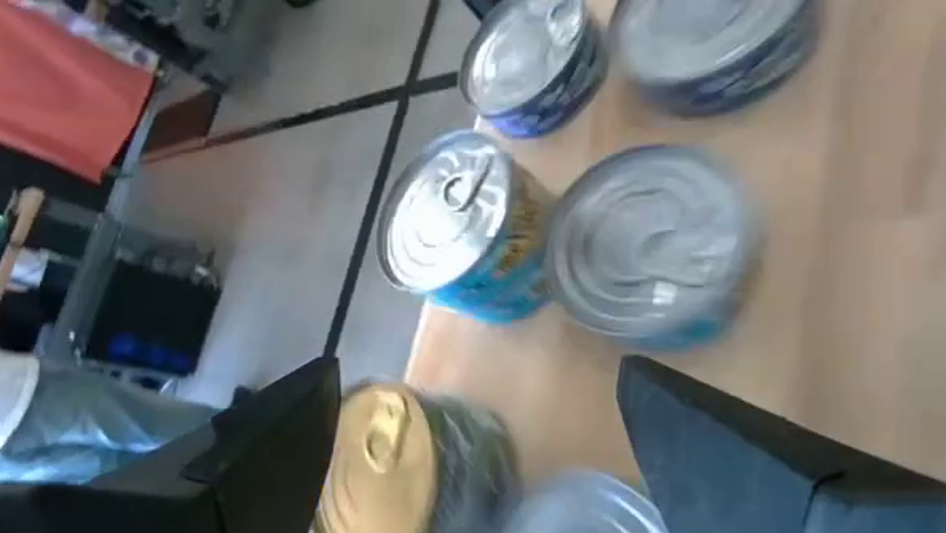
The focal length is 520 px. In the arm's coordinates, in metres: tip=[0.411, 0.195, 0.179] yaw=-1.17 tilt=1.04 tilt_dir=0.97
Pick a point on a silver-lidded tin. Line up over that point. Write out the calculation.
Silver-lidded tin: at (579, 524)
Spot straight below the gripper: (705, 456)
Error right in the image ≈ -0.039 m
Error up in the image ≈ -0.024 m
Image right, in the arm's axes = (cos(yaw), sin(yaw)) = (cos(-1.17), sin(-1.17)) = (0.390, -0.921)
Image up, in the arm's axes = (-sin(yaw), cos(yaw)) = (0.921, 0.390)
Move = error right × image right + error up × image up = -0.039 × (0.390, -0.921) + (-0.024) × (0.921, 0.390) = (-0.037, 0.027) m
Target = tip + move = (0.411, 0.195) + (-0.037, 0.027) = (0.374, 0.222) m
Distance to move = √((-0.037)² + 0.027²) = 0.046 m
Lined up before the move (within 0.02 m)? 0.046 ≥ 0.02, so no
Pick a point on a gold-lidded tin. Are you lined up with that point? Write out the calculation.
Gold-lidded tin: at (380, 477)
Spot straight below the gripper: (705, 456)
Error right in the image ≈ -0.113 m
Error up in the image ≈ -0.004 m
Image right, in the arm's axes = (cos(yaw), sin(yaw)) = (cos(-1.17), sin(-1.17)) = (0.390, -0.921)
Image up, in the arm's axes = (-sin(yaw), cos(yaw)) = (0.921, 0.390)
Move = error right × image right + error up × image up = -0.113 × (0.390, -0.921) + (-0.004) × (0.921, 0.390) = (-0.048, 0.103) m
Target = tip + move = (0.411, 0.195) + (-0.048, 0.103) = (0.363, 0.298) m
Distance to move = √((-0.048)² + 0.103²) = 0.114 m
Lined up (within 0.02 m)? 0.114 ≥ 0.02, so no
